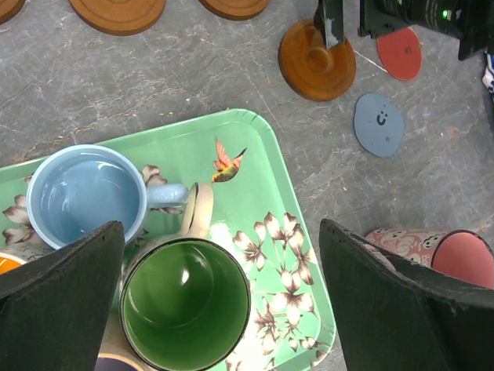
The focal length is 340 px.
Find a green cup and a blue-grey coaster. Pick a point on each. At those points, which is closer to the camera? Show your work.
Green cup: pixel (185, 300), depth ~ 35.5 cm
Blue-grey coaster: pixel (379, 119), depth ~ 46.4 cm
Comparison: 35.5 < 46.4
Closer to the camera: green cup
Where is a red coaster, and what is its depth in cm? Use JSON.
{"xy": [400, 51], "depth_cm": 48.9}
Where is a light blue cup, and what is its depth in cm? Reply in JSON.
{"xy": [88, 190], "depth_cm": 34.6}
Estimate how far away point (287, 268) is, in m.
0.401
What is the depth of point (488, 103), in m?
0.529
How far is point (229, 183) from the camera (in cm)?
39.3
